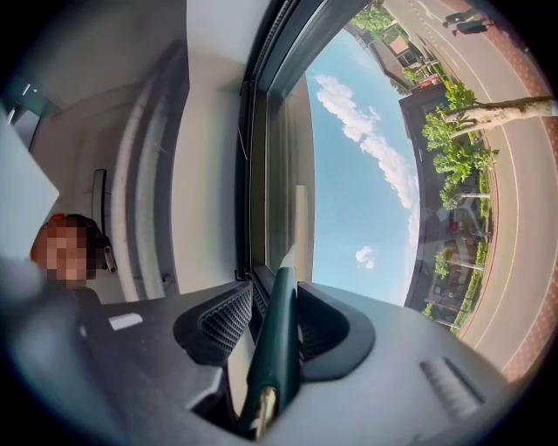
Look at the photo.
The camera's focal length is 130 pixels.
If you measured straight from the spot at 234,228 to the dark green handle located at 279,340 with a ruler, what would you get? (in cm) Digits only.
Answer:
47.8
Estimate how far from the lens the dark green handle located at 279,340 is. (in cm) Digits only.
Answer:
5.5
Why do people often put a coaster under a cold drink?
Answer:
A coaster keeps moisture from the glass from marking the table.
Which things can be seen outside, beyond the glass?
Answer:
Sky, clouds, trees, buildings, a road and pedestrians.
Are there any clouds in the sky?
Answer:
Yes, white clouds.
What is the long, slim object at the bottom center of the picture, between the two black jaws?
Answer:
It is a dark green pen-like object with a pale tip.
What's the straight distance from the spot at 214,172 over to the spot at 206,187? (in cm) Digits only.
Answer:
6.8
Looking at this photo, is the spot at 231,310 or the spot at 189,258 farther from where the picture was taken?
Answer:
spot at 189,258
